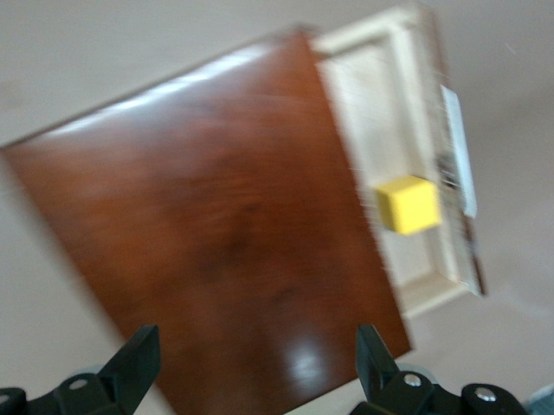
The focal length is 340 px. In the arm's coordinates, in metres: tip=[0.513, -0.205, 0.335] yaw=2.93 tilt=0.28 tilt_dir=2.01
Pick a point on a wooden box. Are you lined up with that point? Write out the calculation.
Wooden box: at (209, 234)
Spot straight below the gripper: (240, 236)
Error right in the image ≈ -0.025 m
Error up in the image ≈ 0.004 m
Image right, in the arm's axes = (cos(yaw), sin(yaw)) = (cos(2.93), sin(2.93)) = (-0.978, 0.210)
Image up, in the arm's axes = (-sin(yaw), cos(yaw)) = (-0.210, -0.978)
Move = error right × image right + error up × image up = -0.025 × (-0.978, 0.210) + 0.004 × (-0.210, -0.978) = (0.024, -0.009) m
New position = tip + move = (0.513, -0.205) + (0.024, -0.009) = (0.537, -0.214) m
Length of the move = √(0.024² + (-0.009)²) = 0.026 m
Lined up (within 0.02 m)? 0.026 ≥ 0.02, so no
